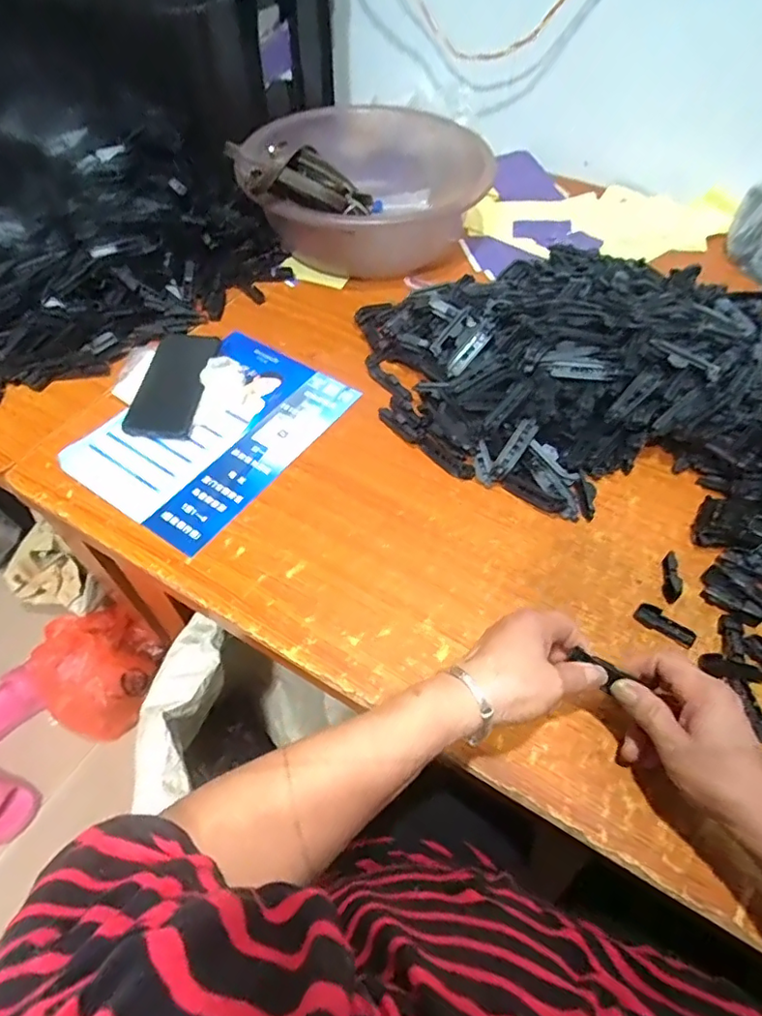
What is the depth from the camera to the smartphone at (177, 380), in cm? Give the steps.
Edge pixels: (189, 335), (152, 438)
Actual size across the line of sight ≈ 12.8 cm
Size in pixels = √((189 - 152)² + (438 - 335)²) = 109 px
Focal length ≈ 550 px
Depth = focal length · actual size / size in pixels = 550 · 12.8 / 109 = 64.6 cm
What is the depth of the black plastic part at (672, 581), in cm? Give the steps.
Edge pixels: (671, 551), (671, 604)
Actual size across the line of sight ≈ 5.0 cm
Size in pixels = 604 - 551 = 53 px
Depth = focal length · actual size / size in pixels = 550 · 5.0 / 53 = 51.9 cm
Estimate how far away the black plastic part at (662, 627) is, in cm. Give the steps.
Edge pixels: (637, 607), (693, 645)
Actual size across the line of sight ≈ 6.0 cm
Size in pixels = √((693 - 637)² + (645 - 607)²) = 68 px
Depth = focal length · actual size / size in pixels = 550 · 6.0 / 68 = 48.5 cm
